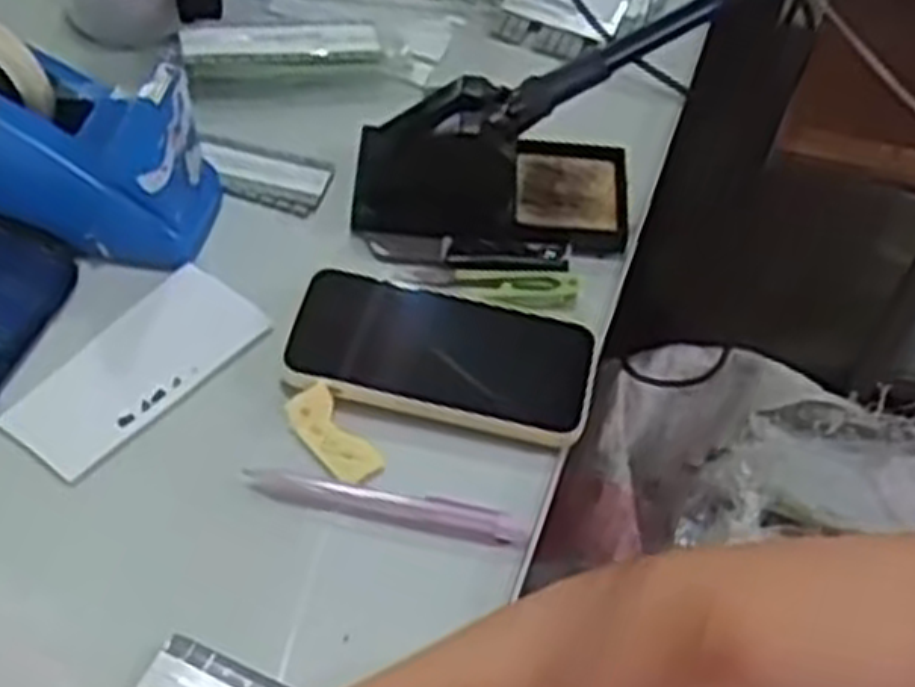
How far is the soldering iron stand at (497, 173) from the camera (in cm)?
67.9
